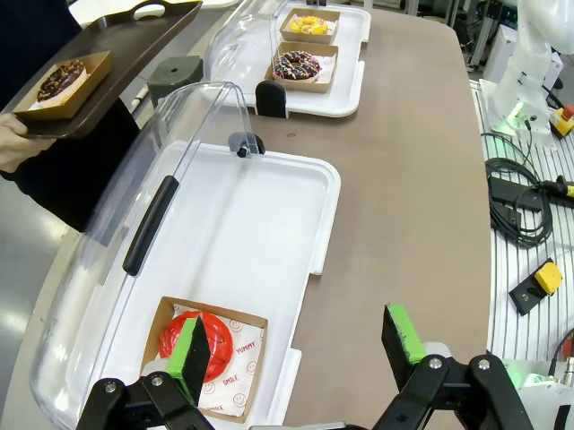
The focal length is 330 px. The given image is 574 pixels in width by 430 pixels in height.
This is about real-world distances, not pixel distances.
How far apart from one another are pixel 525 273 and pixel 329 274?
18.23 inches

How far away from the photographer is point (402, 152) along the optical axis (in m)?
0.526

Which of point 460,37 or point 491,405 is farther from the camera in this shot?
point 460,37

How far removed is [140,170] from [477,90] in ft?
3.130

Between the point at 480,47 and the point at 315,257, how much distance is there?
2.204m

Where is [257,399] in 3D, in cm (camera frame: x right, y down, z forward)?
(-3.4, 21.7, 34.9)

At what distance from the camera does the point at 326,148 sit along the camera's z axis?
53.7 centimetres

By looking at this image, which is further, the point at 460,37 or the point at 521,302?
the point at 460,37

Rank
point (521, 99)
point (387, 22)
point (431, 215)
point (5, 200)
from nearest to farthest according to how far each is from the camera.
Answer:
1. point (431, 215)
2. point (521, 99)
3. point (387, 22)
4. point (5, 200)

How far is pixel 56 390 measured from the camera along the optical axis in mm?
217

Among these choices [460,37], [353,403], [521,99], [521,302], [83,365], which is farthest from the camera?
[460,37]

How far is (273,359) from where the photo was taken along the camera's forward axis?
0.373 m

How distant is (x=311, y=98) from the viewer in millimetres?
579

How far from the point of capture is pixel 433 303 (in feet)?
1.320

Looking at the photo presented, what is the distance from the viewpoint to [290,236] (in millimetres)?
457

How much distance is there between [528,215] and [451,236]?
1.149ft

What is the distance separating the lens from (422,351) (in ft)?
0.348

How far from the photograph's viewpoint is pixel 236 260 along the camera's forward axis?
444mm

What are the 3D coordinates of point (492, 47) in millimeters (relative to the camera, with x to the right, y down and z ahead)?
(1352, -1127, 1609)

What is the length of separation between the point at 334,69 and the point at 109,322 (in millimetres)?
605

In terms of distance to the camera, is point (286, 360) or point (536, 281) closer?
point (286, 360)

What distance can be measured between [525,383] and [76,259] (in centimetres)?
71.6

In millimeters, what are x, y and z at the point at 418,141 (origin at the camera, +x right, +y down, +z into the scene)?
(236, -141, 537)
